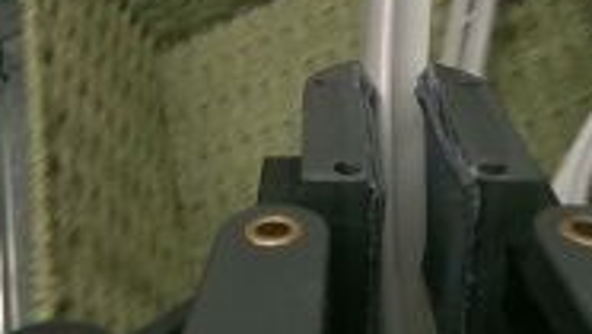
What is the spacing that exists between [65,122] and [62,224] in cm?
4.6

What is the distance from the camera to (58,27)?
282 millimetres

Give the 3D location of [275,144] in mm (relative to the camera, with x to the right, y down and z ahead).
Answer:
(-10, -12, 339)

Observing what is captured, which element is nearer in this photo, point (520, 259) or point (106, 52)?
point (520, 259)

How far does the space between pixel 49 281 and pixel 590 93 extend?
227 millimetres

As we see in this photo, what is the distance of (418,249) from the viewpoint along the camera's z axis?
9.4cm

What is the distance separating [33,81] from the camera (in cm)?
24.9

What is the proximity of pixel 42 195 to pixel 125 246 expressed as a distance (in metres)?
0.050

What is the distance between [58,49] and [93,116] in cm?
3.0

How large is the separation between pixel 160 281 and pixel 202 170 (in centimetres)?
7.7

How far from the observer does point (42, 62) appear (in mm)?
258

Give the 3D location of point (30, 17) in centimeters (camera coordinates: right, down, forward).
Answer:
(-10.2, -5.8, 26.4)

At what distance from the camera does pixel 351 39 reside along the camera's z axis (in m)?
0.351

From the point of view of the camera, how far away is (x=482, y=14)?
0.306m

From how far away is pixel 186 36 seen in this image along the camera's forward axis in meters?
0.389

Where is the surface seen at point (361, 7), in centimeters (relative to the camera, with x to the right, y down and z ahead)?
(3.4, -8.4, 35.6)

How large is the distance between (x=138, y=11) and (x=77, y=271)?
0.184 m

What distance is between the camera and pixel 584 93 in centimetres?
29.4

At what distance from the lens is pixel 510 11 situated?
12.75 inches
